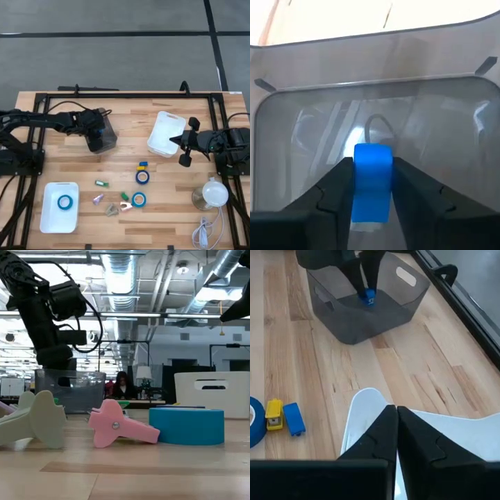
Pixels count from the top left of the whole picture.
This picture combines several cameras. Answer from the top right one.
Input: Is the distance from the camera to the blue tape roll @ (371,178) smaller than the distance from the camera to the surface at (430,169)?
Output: yep
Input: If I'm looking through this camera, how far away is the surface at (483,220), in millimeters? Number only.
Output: 45
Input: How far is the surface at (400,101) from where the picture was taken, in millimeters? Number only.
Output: 156
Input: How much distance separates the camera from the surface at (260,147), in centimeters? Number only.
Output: 15.8
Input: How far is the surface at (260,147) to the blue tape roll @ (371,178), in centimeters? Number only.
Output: 10.2
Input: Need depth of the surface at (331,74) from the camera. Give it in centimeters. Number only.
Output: 16.2
